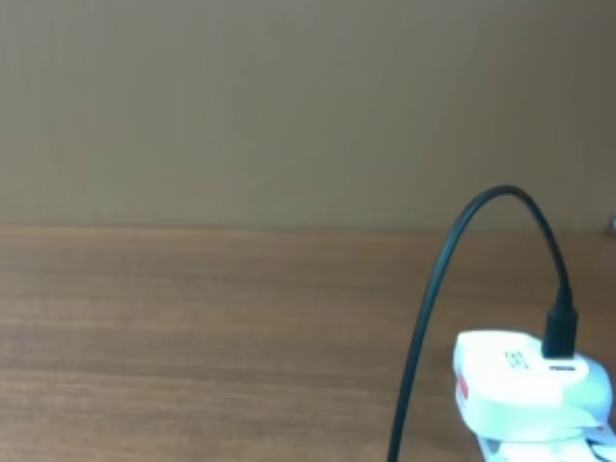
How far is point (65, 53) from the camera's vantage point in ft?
1.873

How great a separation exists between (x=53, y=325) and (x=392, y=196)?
329mm

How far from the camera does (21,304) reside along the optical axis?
49.4 centimetres

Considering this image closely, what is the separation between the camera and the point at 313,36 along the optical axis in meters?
0.578

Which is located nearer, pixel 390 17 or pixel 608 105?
pixel 390 17

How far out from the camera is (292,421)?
39.1 cm

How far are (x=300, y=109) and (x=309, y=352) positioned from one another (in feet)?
0.789

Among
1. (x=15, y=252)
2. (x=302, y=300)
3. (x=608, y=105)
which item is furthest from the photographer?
(x=608, y=105)

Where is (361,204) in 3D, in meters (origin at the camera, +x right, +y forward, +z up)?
(0.047, 0.645, 0.024)

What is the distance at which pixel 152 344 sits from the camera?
1.486 ft

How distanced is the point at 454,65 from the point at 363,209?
0.488 ft

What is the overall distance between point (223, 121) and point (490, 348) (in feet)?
1.094

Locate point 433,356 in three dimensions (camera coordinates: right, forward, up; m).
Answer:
(0.081, 0.458, -0.083)

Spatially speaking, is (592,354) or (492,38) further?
(492,38)

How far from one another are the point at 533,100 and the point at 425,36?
0.112 meters

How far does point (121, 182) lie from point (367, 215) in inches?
9.18

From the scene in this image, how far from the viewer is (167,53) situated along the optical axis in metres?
0.576

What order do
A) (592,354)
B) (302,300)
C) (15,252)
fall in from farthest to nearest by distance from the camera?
1. (15,252)
2. (302,300)
3. (592,354)

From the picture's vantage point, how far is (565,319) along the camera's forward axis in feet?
1.158

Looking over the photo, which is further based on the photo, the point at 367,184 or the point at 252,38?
the point at 367,184

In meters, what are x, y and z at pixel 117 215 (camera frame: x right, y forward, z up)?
(-0.185, 0.636, 0.015)

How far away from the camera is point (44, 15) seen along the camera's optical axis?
55.7 centimetres

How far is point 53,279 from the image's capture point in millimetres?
532
